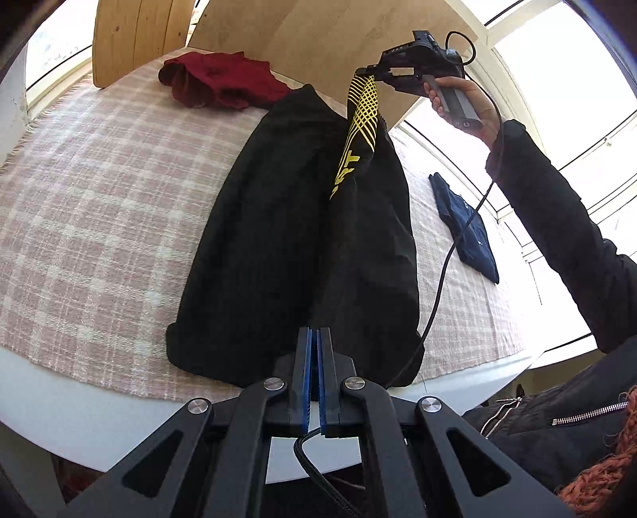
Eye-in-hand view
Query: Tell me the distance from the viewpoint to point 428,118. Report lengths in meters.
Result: 0.597
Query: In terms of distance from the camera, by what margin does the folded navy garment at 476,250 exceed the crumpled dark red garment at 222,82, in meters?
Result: 0.255
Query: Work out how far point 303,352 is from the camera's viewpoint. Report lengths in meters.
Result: 0.098
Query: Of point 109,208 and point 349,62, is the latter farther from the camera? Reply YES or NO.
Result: YES
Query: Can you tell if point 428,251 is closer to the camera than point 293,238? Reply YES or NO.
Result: NO
